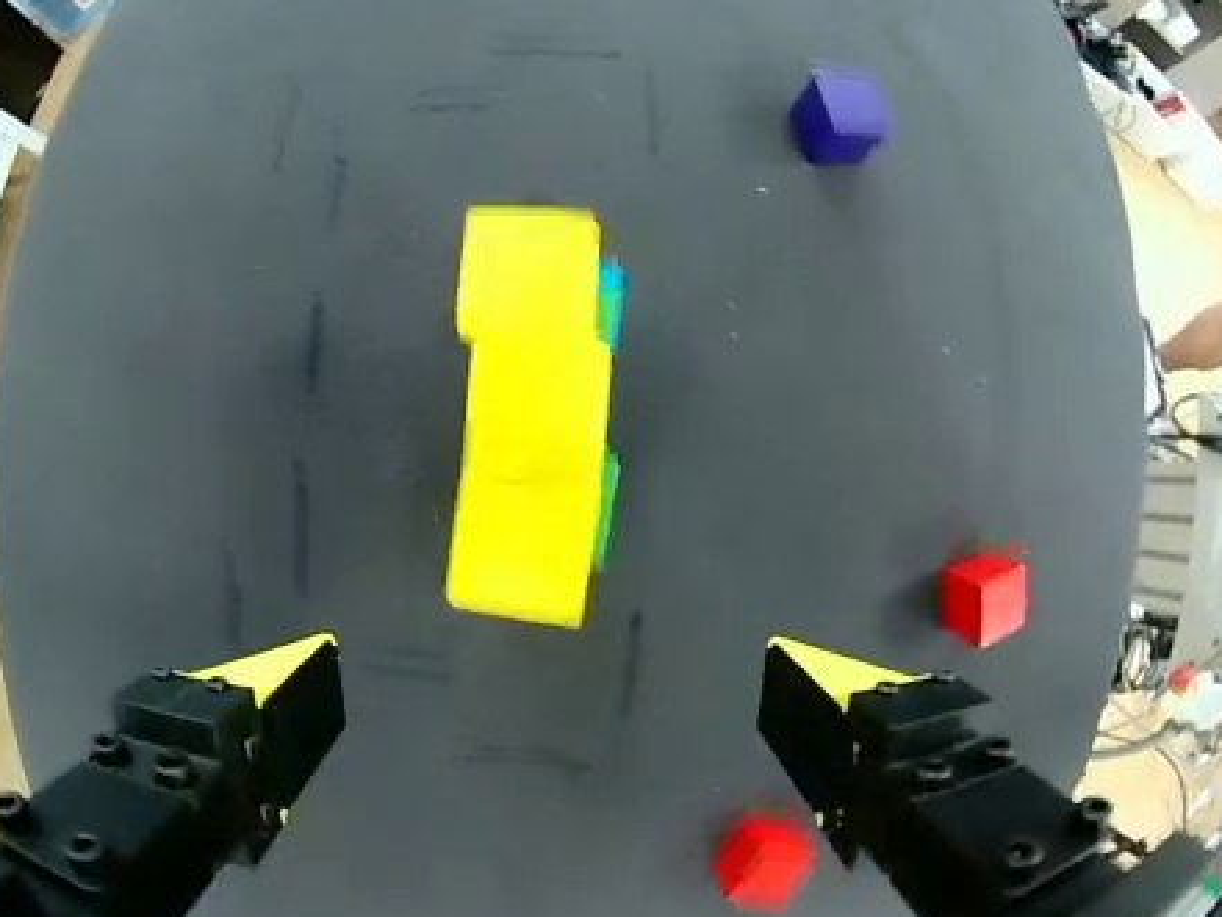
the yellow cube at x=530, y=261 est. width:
0.03 m
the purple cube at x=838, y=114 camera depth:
0.19 m
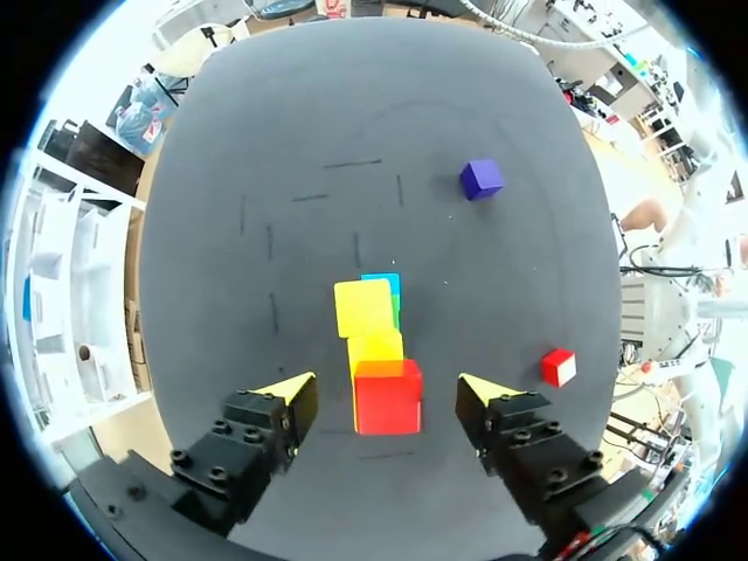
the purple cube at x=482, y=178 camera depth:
0.20 m
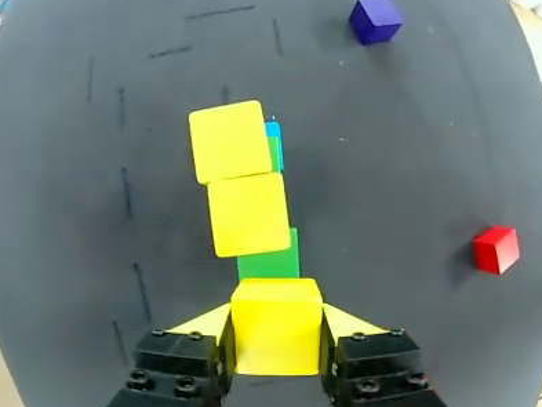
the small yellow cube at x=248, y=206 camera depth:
0.11 m
